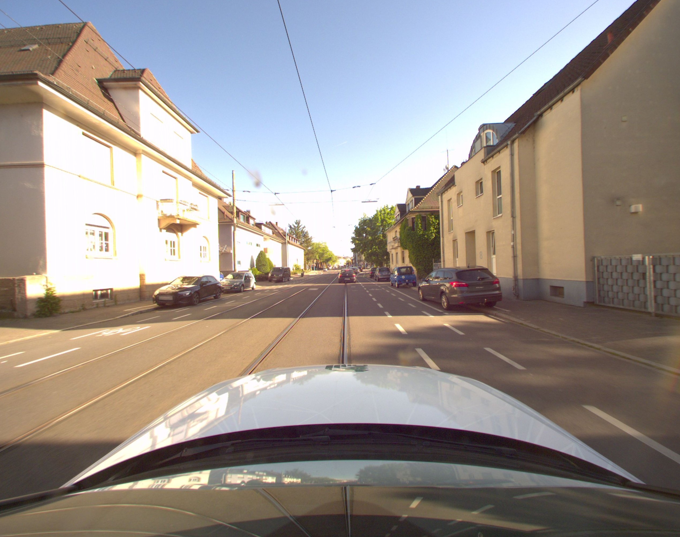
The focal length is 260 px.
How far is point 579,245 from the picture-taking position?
8.27 m

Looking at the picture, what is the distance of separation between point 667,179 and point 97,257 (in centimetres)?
2178

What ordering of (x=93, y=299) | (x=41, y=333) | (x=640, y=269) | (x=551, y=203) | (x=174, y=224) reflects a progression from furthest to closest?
(x=174, y=224), (x=93, y=299), (x=551, y=203), (x=41, y=333), (x=640, y=269)

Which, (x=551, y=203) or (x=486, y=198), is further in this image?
(x=486, y=198)

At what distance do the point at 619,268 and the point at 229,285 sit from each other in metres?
19.6

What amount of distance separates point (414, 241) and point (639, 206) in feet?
58.7

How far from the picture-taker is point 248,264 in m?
35.8

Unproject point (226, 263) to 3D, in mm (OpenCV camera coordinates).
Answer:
(-13260, -639, 30525)

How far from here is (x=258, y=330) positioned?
21.5 feet

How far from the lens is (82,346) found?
19.3 feet

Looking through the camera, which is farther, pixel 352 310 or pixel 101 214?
pixel 101 214

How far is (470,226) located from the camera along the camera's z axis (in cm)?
1422

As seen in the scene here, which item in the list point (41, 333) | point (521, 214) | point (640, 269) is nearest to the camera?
point (640, 269)

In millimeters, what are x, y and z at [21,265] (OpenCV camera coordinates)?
(-12158, -123, 10049)

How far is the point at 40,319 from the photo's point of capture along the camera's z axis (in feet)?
31.1

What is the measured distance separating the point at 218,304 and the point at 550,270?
1399cm

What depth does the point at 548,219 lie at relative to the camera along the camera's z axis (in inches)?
375

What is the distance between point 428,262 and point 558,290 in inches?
652

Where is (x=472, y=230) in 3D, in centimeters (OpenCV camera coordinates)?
(733, -207, 1422)

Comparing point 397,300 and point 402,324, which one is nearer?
point 402,324

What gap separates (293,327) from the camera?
6.89 meters

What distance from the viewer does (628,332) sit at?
17.4 feet

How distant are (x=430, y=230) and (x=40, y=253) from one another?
25.9 meters
